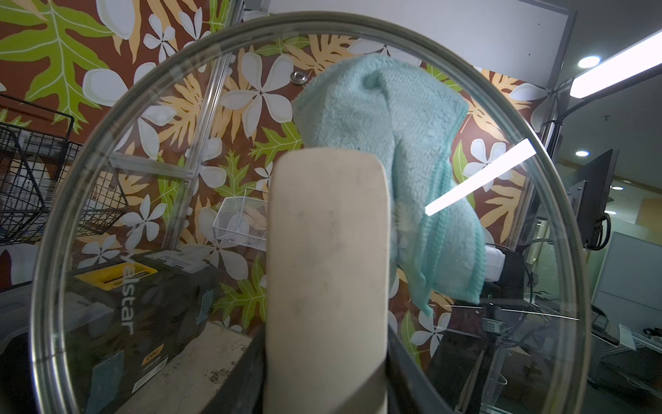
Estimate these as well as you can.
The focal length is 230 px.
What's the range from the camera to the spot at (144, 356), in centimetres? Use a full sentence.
The camera is separated from the spot at (144, 356) by 42 centimetres.
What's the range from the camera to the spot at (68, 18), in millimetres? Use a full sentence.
The spot at (68, 18) lies at roughly 389 millimetres from the camera.
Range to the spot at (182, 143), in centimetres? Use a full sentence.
The z-distance from the camera to the spot at (182, 143) is 71 centimetres.
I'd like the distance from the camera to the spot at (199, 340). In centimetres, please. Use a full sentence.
The spot at (199, 340) lies at roughly 63 centimetres from the camera.
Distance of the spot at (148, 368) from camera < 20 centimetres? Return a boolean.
false
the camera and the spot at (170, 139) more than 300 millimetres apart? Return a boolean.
true
